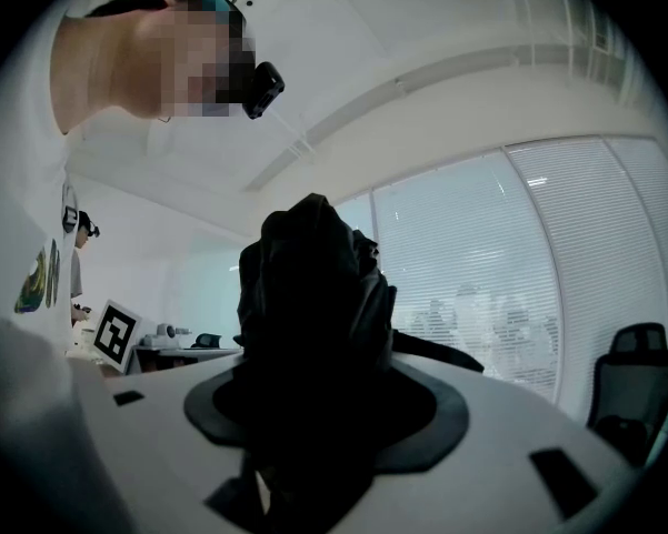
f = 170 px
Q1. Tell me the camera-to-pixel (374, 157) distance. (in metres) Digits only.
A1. 1.41

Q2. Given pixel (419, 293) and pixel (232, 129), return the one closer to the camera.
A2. pixel (419, 293)

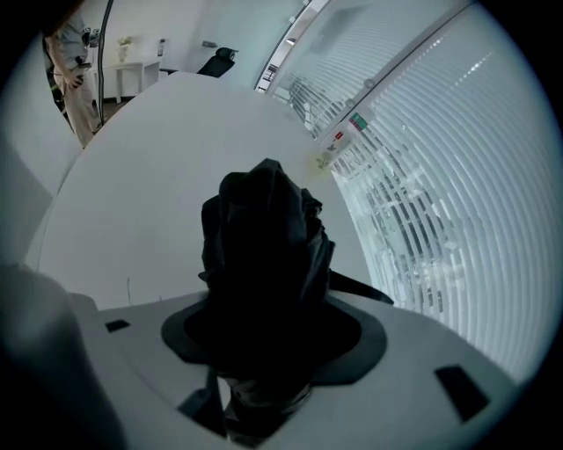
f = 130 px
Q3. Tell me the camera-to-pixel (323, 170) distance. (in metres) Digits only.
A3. 0.41

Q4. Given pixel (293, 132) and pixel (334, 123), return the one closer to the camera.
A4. pixel (334, 123)

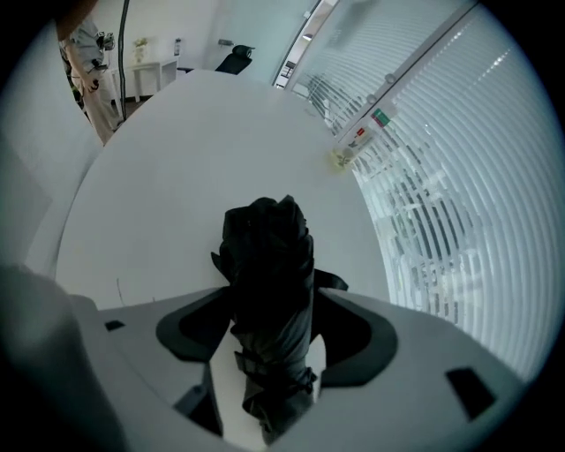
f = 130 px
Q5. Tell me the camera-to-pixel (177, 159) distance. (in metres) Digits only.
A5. 0.20

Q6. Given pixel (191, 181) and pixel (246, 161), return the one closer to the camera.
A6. pixel (191, 181)

